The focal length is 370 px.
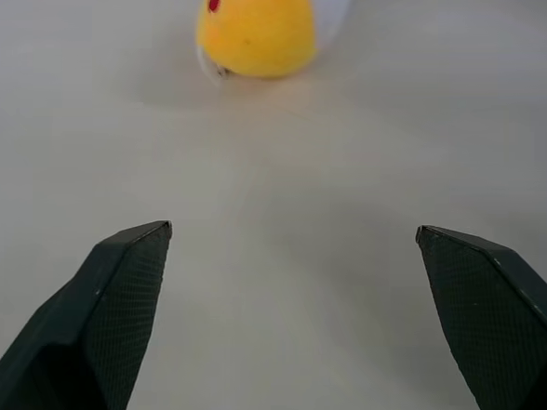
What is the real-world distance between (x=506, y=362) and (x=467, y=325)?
0.041 feet

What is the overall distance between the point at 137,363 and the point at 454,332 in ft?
0.233

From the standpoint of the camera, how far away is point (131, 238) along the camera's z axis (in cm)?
7.8

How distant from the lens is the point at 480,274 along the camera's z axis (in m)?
0.074

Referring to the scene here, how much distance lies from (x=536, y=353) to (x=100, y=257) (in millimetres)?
79

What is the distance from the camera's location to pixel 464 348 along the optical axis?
0.259ft

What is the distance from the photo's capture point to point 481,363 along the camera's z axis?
2.87 inches

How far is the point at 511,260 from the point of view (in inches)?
2.79

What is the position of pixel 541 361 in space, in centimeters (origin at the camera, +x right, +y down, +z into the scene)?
(4.4, 2.6, 5.9)

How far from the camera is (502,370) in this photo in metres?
0.067

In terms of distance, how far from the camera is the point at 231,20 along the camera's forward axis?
0.178 meters

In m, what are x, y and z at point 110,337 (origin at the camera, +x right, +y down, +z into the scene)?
(-0.029, 0.024, 0.064)

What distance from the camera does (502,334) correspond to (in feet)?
0.222

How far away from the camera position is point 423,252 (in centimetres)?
10.2

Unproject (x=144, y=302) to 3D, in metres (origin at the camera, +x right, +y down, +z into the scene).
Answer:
(-0.029, 0.022, 0.081)
